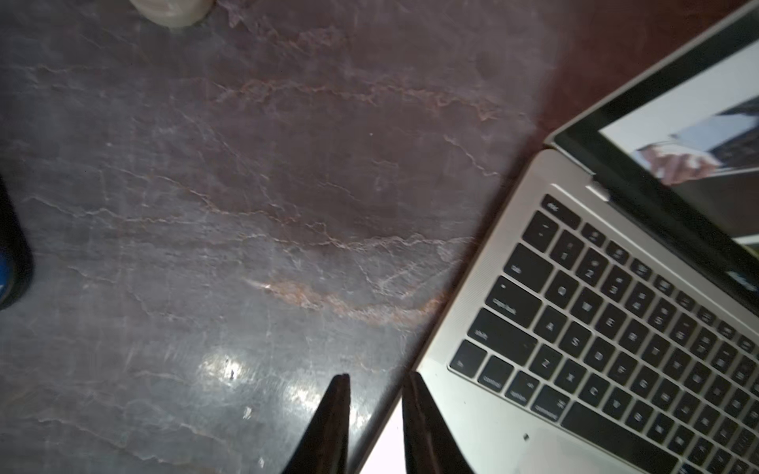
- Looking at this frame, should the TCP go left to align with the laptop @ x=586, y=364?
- no
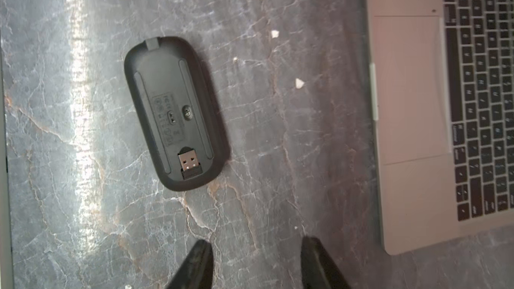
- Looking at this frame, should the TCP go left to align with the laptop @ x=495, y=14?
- no
